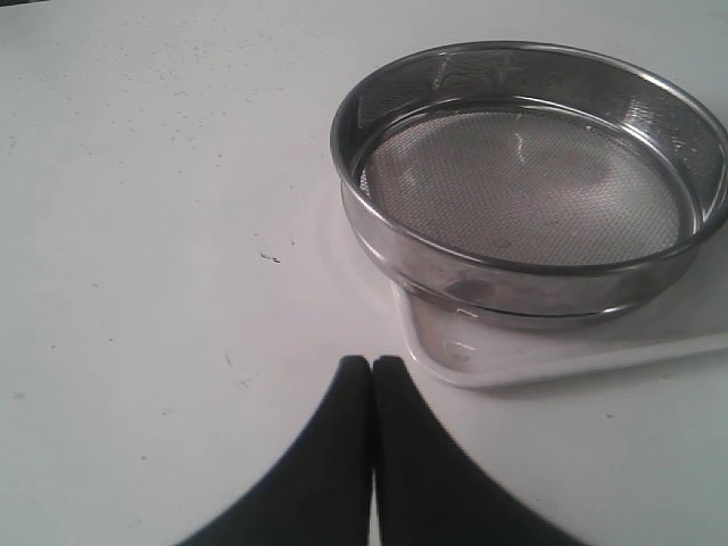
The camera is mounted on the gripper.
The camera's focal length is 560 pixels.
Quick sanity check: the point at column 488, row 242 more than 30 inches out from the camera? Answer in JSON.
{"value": false}
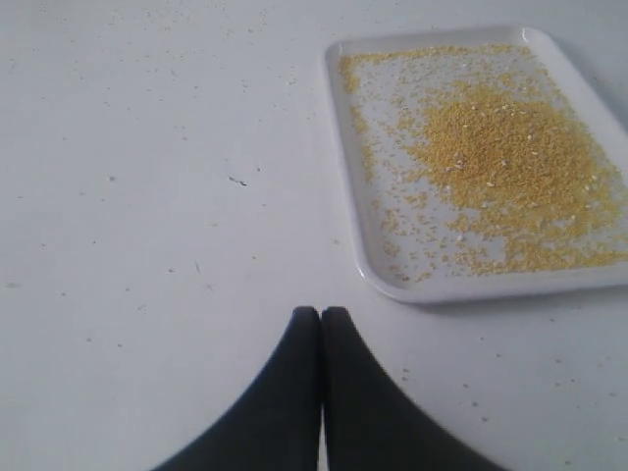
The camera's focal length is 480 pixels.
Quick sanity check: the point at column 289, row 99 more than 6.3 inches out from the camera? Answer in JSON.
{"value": true}
